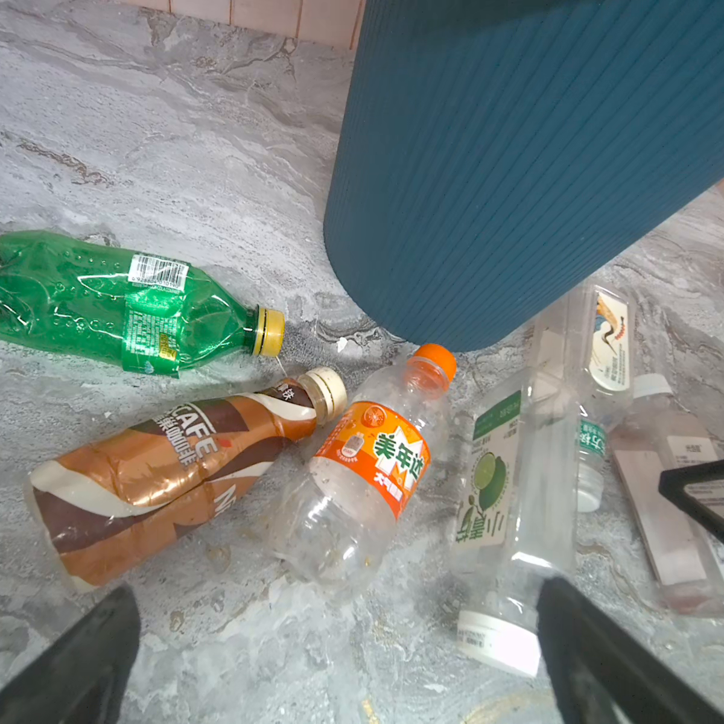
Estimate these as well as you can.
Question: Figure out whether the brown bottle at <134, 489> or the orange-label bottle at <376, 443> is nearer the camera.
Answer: The brown bottle.

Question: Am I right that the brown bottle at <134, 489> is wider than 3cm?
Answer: Yes.

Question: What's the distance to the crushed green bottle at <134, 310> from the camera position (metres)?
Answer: 0.235m.

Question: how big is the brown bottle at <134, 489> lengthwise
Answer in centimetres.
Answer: 15.8cm.

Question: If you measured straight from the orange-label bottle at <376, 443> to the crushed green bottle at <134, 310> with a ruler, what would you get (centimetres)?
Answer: 15.5cm.

